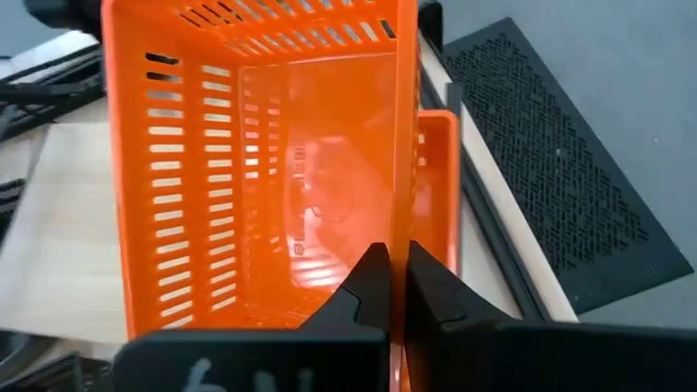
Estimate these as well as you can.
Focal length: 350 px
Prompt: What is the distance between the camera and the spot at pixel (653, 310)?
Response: That's 0.724 m.

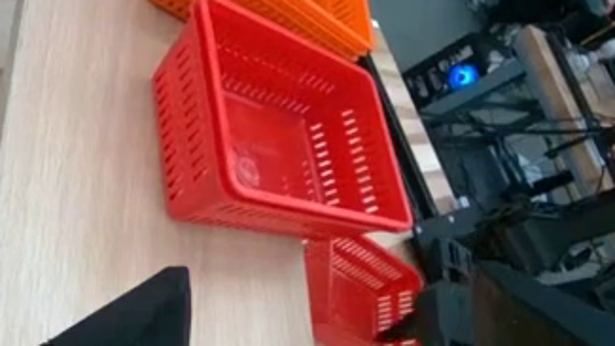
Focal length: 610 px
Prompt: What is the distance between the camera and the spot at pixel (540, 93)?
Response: That's 2.064 m.

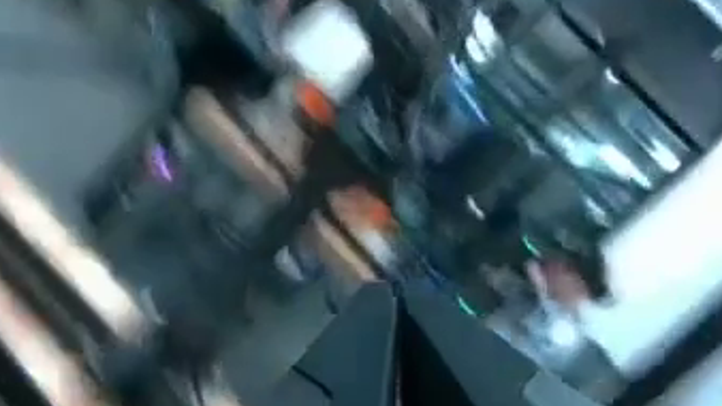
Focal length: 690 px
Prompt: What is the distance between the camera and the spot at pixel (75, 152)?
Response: That's 3.078 m.

